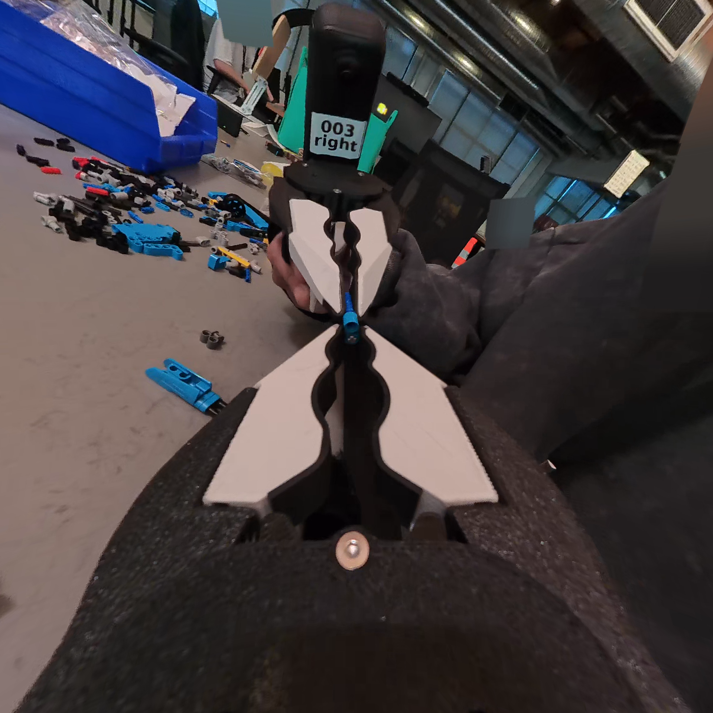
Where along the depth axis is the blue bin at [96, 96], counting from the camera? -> Around 0.354 m.
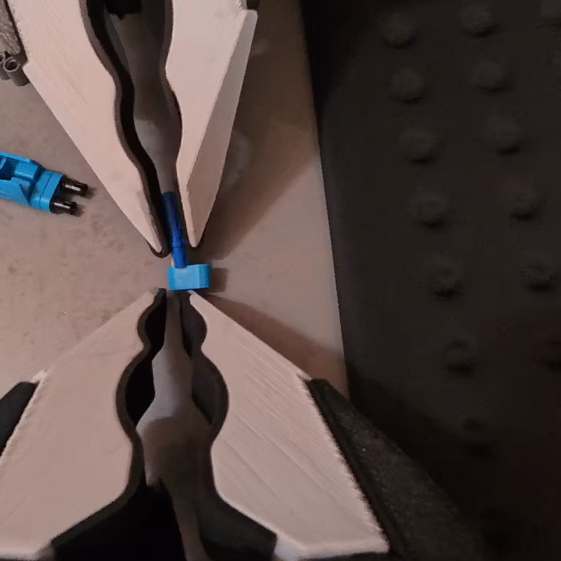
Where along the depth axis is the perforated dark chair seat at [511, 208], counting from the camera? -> Around 0.150 m.
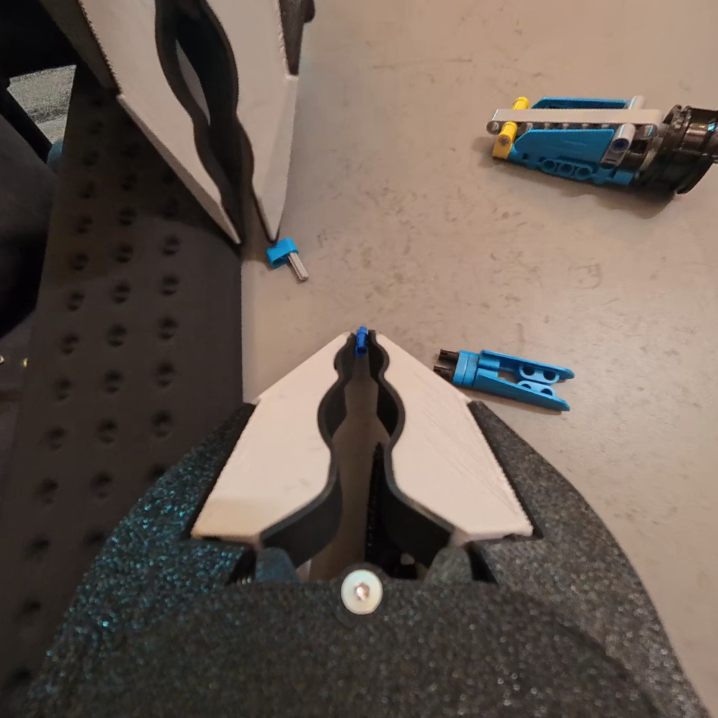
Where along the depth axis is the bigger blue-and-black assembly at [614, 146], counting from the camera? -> Around 0.152 m.
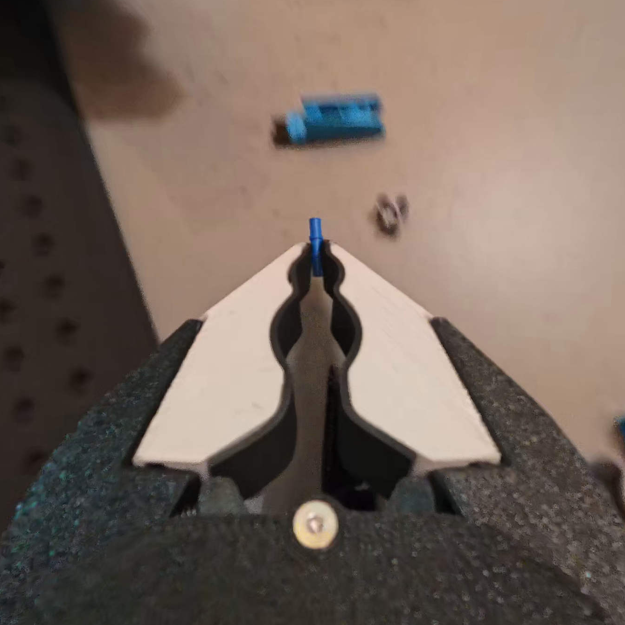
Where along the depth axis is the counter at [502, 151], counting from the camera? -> Around 0.168 m.
